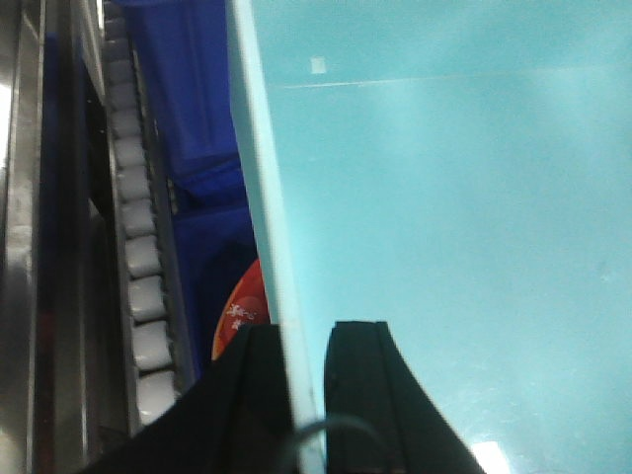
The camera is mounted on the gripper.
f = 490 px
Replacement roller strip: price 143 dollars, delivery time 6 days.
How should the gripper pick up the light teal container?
Grip its rim and lift slowly
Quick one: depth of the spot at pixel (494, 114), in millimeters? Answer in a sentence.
The distance from the camera to the spot at pixel (494, 114) is 250mm.
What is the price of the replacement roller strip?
The replacement roller strip costs 143 dollars.
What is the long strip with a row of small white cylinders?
A roller track
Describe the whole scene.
A light teal container fills most of the right side, with its rim running down the middle of the view. To the left are a dark blue container, a red item with a pale pattern, a strip of white rollers and some shiny metal. Black gripper fingers reach in from the bottom edge.
